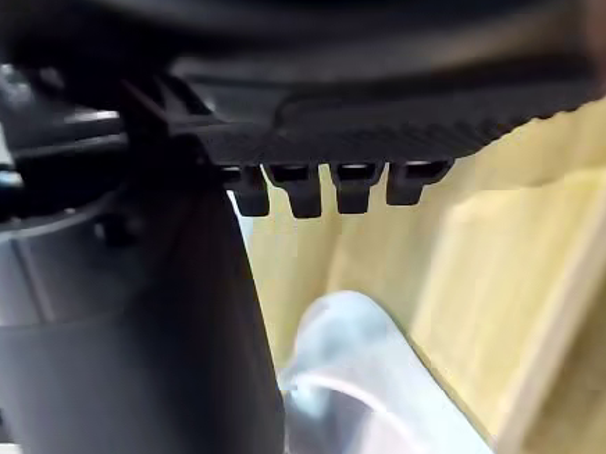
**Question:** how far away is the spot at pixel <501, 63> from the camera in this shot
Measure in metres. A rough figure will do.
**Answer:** Depth: 0.05m.

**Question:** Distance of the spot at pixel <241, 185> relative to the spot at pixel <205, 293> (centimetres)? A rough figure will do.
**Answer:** Straight line: 5cm.

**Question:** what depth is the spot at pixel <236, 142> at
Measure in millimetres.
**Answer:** The spot at pixel <236, 142> sits about 67mm away.

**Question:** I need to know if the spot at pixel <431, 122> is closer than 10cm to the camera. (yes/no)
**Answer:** yes

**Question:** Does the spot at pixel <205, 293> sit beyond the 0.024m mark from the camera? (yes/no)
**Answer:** yes

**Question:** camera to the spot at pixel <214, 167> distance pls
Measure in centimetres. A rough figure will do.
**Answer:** About 7cm.

